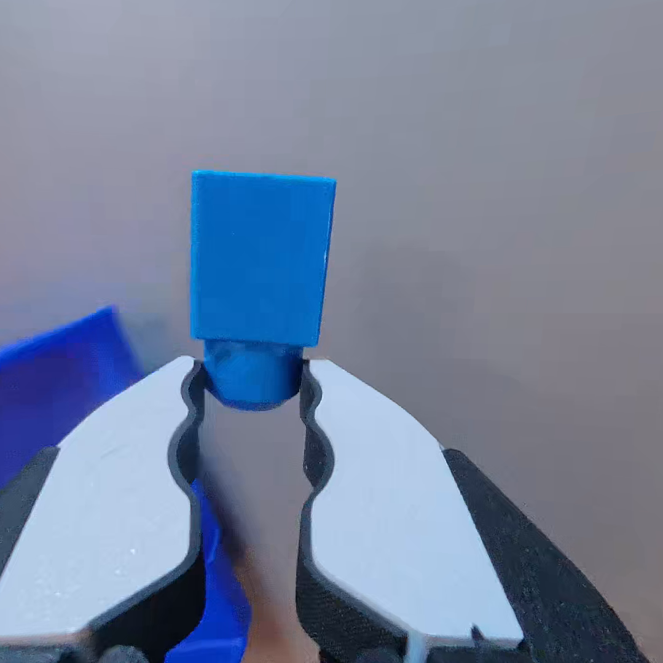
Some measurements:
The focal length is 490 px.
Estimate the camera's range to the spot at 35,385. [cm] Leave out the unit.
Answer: 25.7
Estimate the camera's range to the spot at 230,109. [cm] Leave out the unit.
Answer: 21.9
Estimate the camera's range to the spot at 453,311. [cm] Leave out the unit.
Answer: 24.9
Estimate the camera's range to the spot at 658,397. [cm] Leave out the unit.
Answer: 26.3
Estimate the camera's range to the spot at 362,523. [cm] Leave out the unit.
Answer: 7.7
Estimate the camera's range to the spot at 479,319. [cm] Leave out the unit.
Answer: 25.0
